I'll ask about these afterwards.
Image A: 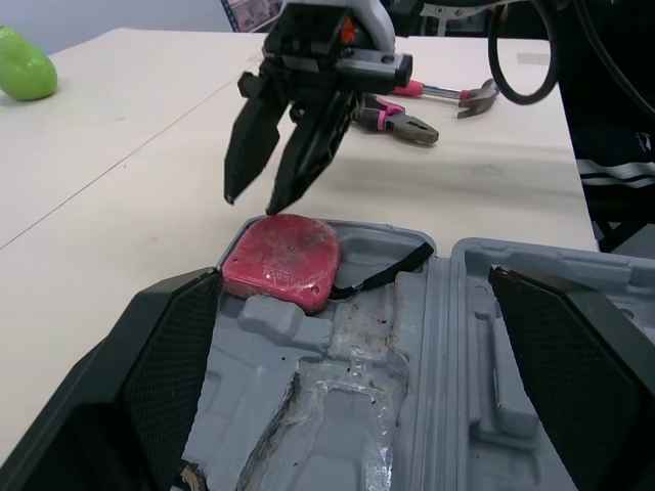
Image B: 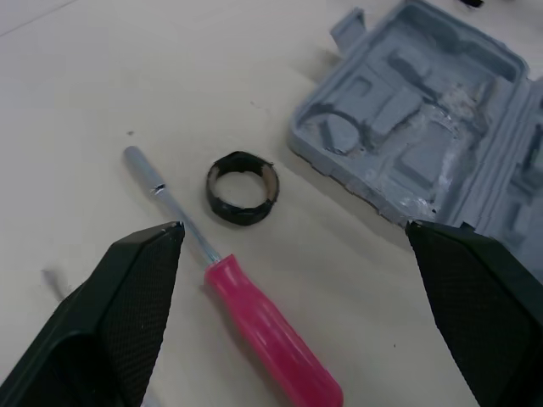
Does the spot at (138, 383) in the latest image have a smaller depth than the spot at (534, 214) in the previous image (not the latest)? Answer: yes
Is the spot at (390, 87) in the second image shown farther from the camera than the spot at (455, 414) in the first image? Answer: yes
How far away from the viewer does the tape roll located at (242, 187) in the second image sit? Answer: 19.6 centimetres
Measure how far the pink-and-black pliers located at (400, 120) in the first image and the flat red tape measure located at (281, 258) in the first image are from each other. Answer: 21.9 centimetres
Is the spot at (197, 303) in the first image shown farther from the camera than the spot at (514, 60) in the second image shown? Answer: no
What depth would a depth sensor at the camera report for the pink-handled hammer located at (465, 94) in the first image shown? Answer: 41.4 centimetres
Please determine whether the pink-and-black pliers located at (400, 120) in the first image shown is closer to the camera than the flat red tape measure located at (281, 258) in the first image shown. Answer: no
